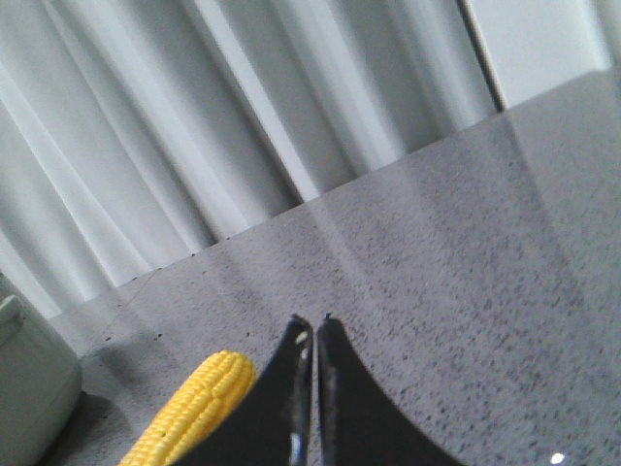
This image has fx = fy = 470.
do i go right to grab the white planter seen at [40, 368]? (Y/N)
N
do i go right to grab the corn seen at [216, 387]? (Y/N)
N
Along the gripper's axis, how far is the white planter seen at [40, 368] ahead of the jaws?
21.7 cm
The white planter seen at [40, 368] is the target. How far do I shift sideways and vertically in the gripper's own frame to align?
left: 21.3 cm, then down: 16.8 cm
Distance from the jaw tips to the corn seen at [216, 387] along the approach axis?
12.0 cm
